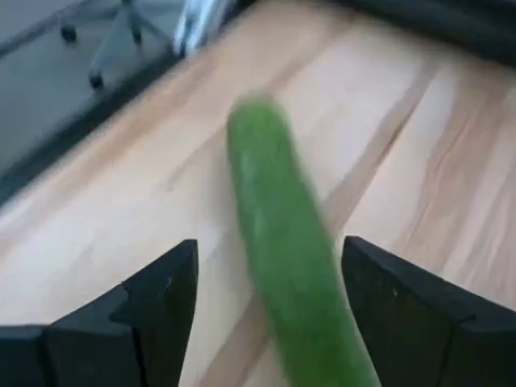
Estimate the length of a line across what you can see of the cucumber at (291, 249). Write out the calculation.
Actual size ~ 3.5 cm
Endpoints: (249, 264), (331, 237)
Apparent size = sqrt((331 - 249)**2 + (264 - 237)**2) = 86 px
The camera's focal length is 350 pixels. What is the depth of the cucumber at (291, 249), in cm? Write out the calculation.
Depth = focal length * actual size / apparent size = 350 * 3.5 / 86 = 14.2 cm
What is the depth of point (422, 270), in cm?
8.0
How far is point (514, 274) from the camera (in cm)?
16.2
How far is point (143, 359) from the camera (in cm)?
6.1
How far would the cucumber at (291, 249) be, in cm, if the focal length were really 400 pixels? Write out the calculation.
Depth = focal length * actual size / apparent size = 400 * 3.5 / 86 = 16.3 cm
